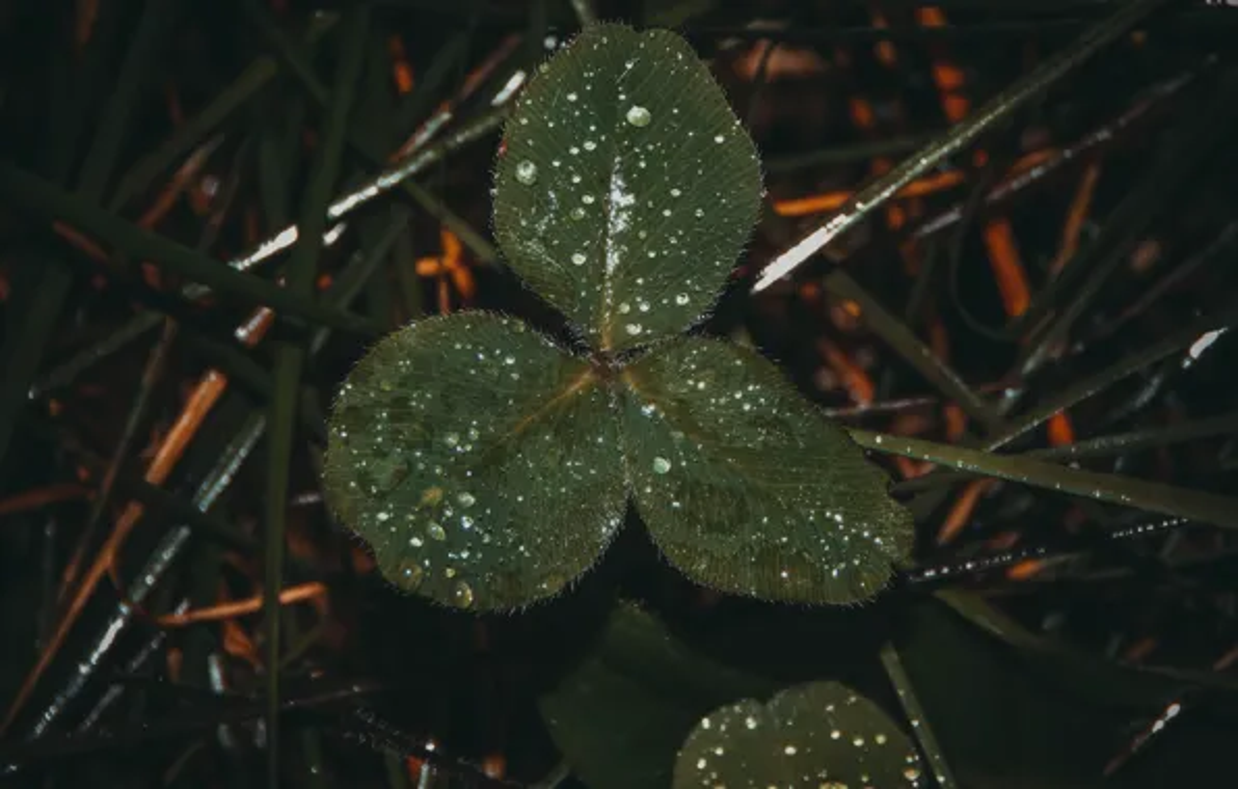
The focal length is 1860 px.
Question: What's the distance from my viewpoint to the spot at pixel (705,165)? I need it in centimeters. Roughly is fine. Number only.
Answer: 13

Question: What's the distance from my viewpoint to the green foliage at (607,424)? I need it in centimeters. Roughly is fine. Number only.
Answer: 13

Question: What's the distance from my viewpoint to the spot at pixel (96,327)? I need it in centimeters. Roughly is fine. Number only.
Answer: 15

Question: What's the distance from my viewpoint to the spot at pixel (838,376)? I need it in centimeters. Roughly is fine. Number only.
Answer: 16

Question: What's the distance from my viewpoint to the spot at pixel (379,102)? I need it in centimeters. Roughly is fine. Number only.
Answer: 15

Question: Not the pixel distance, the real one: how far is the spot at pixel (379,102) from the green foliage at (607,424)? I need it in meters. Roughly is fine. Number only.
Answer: 0.04

